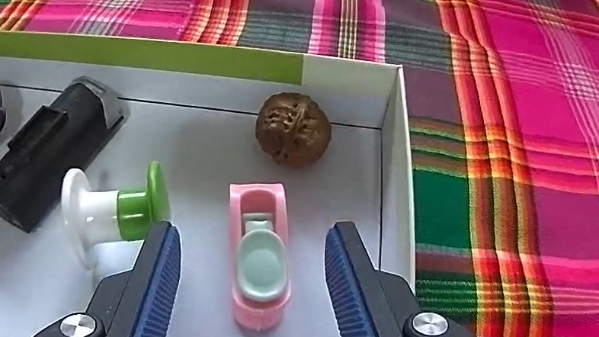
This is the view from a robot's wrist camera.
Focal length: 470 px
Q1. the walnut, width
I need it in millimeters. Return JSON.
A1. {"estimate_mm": 29}

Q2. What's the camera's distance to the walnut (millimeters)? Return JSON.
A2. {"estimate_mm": 166}

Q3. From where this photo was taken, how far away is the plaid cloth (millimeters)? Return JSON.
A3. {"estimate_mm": 161}

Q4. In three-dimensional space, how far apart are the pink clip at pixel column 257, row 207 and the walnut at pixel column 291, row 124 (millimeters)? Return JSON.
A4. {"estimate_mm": 33}

